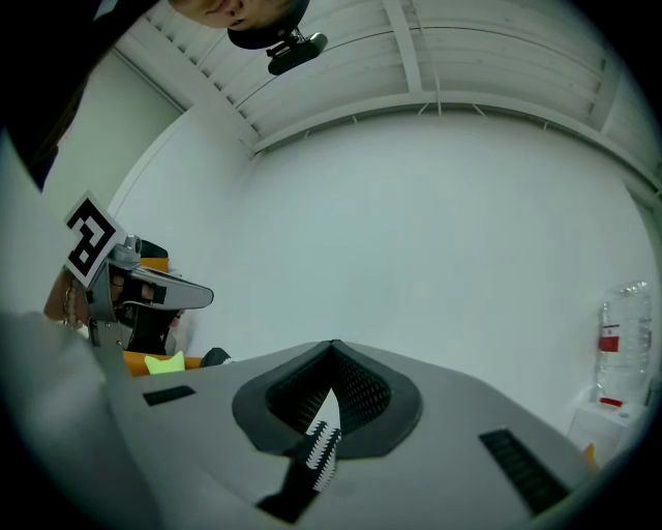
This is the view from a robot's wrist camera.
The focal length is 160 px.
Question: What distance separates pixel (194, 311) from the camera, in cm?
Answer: 111 cm

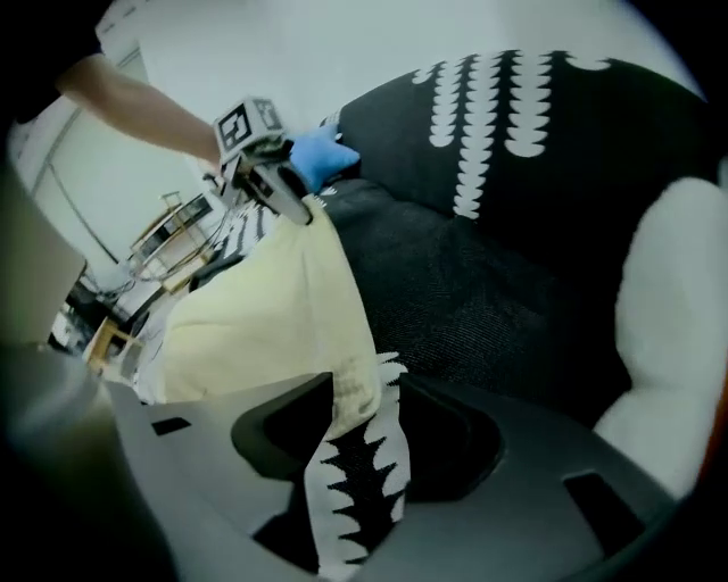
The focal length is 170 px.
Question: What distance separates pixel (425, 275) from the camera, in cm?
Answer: 18 cm

